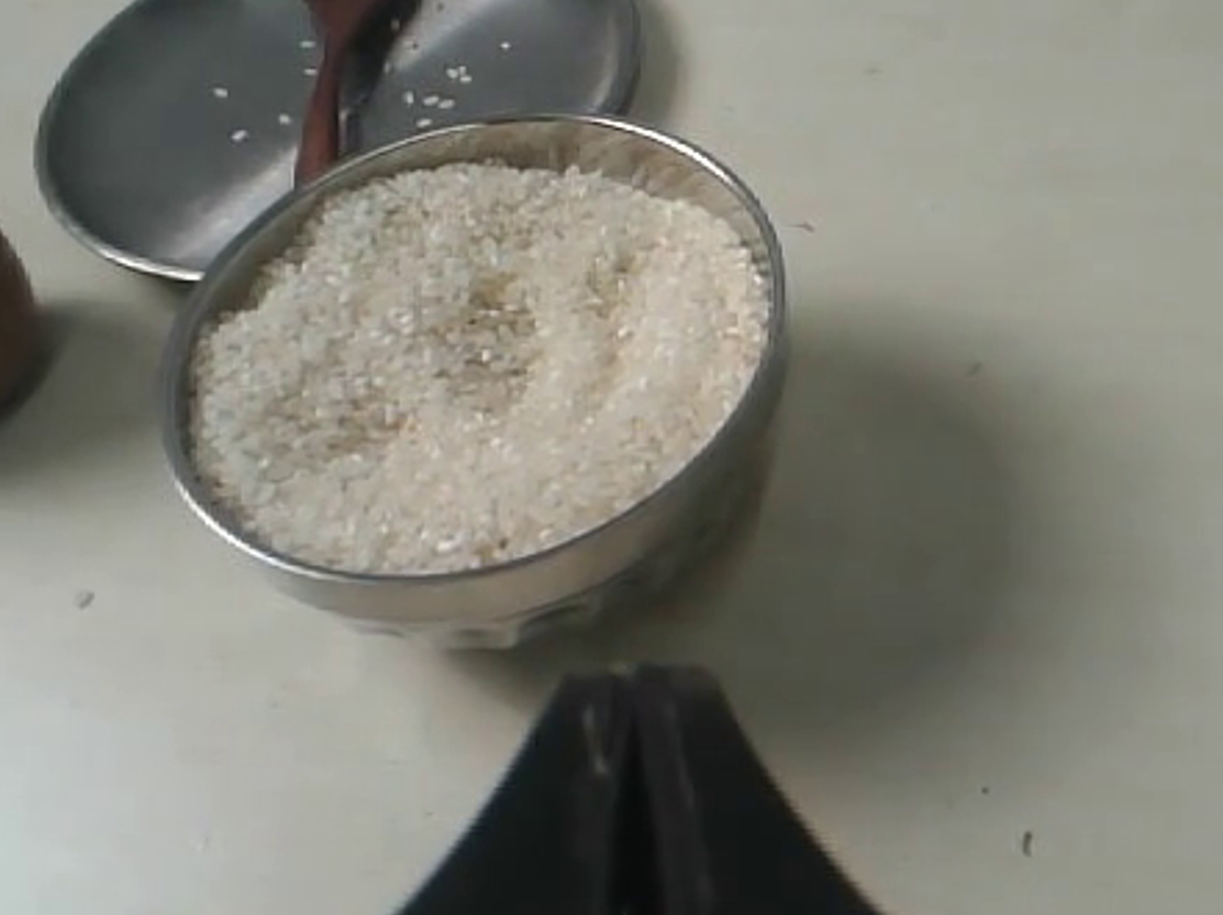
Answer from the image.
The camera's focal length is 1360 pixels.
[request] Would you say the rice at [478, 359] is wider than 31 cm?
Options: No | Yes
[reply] No
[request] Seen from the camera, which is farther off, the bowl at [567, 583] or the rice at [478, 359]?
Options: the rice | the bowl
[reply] the rice
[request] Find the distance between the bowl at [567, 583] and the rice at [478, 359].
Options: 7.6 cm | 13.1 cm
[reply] 7.6 cm
